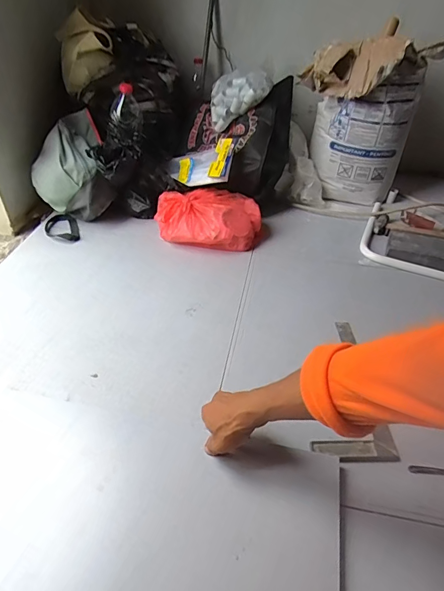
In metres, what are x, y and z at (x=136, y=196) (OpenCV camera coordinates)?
(-0.239, -0.278, 1.129)

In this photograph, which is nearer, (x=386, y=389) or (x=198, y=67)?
(x=386, y=389)

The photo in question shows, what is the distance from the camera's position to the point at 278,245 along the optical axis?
1073mm

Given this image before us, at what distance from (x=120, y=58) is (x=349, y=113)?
0.645 metres

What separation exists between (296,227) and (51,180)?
2.230 feet

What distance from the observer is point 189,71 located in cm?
134.1

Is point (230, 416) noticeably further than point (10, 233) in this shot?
No

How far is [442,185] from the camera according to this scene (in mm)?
1433

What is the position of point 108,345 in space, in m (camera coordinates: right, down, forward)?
(-0.227, 0.099, 0.809)

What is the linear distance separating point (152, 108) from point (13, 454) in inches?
39.07

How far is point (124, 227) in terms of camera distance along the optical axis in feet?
3.706

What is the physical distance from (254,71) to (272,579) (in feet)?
3.901

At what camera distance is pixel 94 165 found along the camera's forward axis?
1044 millimetres

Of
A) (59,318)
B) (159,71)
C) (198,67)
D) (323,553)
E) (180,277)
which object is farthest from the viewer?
(198,67)

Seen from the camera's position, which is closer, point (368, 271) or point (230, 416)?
point (230, 416)

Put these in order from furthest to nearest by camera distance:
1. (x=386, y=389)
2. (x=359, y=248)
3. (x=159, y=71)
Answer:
(x=159, y=71) → (x=359, y=248) → (x=386, y=389)

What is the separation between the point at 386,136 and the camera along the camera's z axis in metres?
1.104

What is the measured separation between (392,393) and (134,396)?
1.615 ft

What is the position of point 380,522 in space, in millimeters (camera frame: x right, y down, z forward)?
(223, 319, 567)

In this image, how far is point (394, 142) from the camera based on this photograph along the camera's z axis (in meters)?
1.124

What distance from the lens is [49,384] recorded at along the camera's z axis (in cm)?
72.0

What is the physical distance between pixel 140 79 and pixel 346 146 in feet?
2.042

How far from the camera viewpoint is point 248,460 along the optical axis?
23.75 inches
